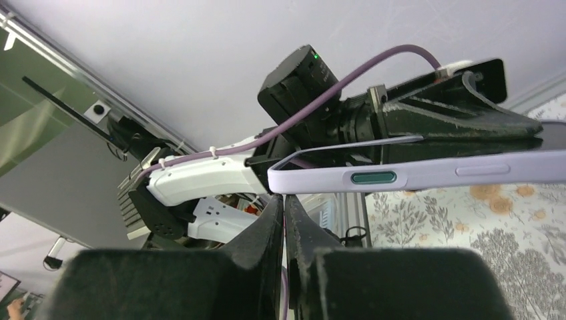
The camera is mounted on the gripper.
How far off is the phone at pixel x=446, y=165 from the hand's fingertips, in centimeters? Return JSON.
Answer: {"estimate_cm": 7.6}
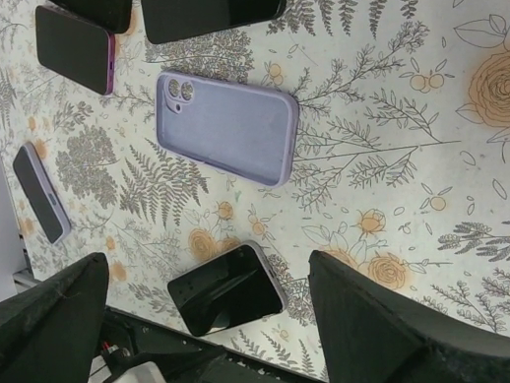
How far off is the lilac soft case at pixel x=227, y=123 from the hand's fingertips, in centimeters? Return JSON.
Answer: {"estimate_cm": 23.5}
